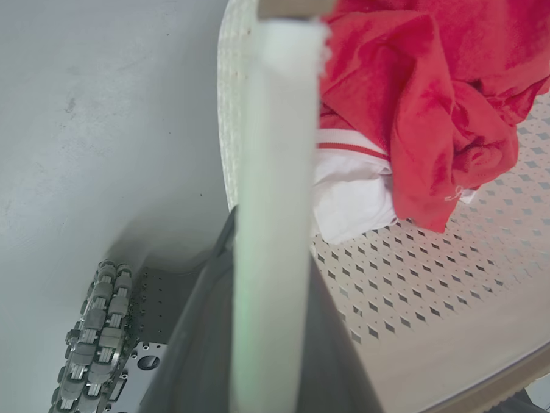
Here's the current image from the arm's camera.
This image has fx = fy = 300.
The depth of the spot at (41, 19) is 30 centimeters.
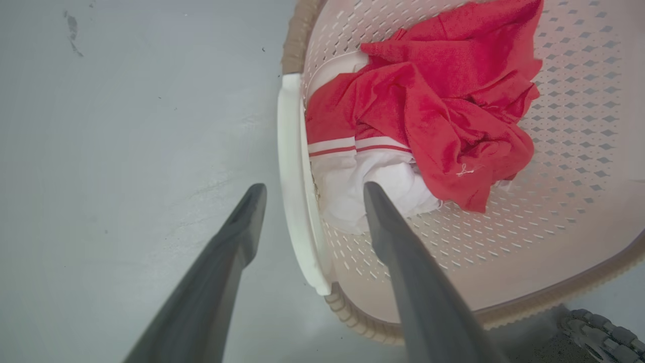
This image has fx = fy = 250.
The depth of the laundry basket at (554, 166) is 27 centimeters.
